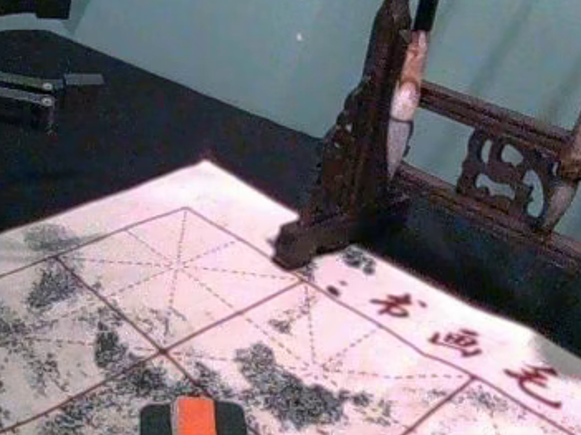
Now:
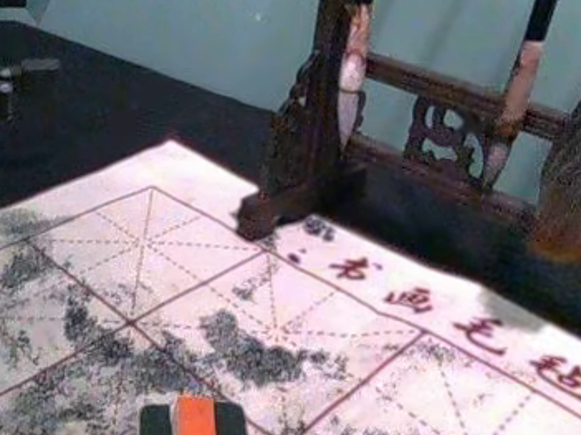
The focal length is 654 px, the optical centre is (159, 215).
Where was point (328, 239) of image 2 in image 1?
[369, 271]
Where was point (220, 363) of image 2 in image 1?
[257, 400]
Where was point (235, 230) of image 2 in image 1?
[272, 258]
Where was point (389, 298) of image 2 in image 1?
[435, 339]
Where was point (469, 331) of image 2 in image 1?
[521, 380]
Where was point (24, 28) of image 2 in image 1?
[55, 39]
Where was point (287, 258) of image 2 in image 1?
[326, 291]
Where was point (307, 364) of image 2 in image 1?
[348, 406]
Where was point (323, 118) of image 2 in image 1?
[371, 146]
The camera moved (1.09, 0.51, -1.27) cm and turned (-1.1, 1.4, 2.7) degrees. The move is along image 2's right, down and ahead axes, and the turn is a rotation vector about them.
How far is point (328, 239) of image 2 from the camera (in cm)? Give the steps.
Match in image 1: (369, 271)
Lens distortion: small
Corrected for the turn = (369, 271) rotated by (1.1, -1.4, -2.7) degrees = (353, 249)
Disparity in x = 353 - 328 = 25 px
Pixels from centre = 353 - 159 = 194 px
Depth = (focal length * move right - pixels from centre * move ahead) / disparity = (654 * 1.09 - 194 * (-1.27)) / 25 = (712.86 - (-246.38)) / 25 = 959.24 / 25 = 38.4 cm
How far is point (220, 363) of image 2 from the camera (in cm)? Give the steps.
Match in image 1: (257, 400)
Lens distortion: small
Corrected for the turn = (257, 400) rotated by (1.1, -1.4, -2.7) degrees = (248, 382)
Disparity in x = 248 - 220 = 28 px
Pixels from centre = 248 - 159 = 89 px
Depth = (focal length * move right - pixels from centre * move ahead) / disparity = (654 * 1.09 - 89 * (-1.27)) / 28 = (712.86 - (-113.03)) / 28 = 825.89 / 28 = 29.5 cm
